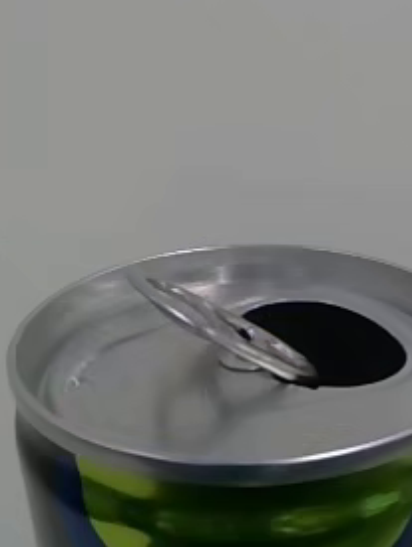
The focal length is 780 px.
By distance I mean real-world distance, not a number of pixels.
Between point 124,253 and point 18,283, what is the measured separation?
0.05 metres

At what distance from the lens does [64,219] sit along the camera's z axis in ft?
1.25

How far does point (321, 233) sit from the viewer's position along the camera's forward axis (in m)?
0.41

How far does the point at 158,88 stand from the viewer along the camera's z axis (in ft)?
1.24

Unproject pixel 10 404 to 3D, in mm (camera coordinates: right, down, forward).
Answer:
(-96, 65, 392)

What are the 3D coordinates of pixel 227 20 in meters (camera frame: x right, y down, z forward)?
(0.011, -0.120, 0.377)

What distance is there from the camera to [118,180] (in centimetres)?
38.2

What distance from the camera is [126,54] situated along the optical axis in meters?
0.37

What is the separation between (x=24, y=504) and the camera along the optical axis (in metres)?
0.40

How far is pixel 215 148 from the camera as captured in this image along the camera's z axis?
1.273 feet

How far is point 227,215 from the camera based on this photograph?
15.57 inches

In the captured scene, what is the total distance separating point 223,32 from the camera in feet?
1.24

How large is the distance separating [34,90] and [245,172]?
10.6cm

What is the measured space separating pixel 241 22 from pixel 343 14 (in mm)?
52

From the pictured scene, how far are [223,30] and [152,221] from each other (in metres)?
0.10

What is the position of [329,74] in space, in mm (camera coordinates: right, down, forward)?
(62, -100, 392)
